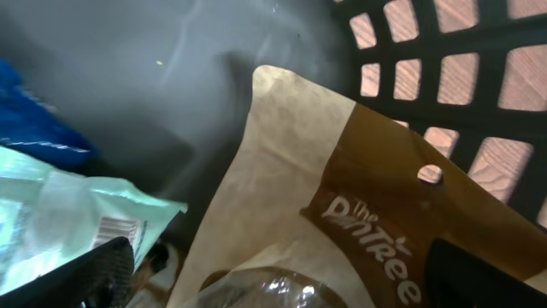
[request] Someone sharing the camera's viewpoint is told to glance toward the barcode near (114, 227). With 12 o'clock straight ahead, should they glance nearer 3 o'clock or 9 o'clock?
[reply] 9 o'clock
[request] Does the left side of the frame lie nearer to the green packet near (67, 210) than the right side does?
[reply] yes
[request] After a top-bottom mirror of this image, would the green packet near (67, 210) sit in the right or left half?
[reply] left
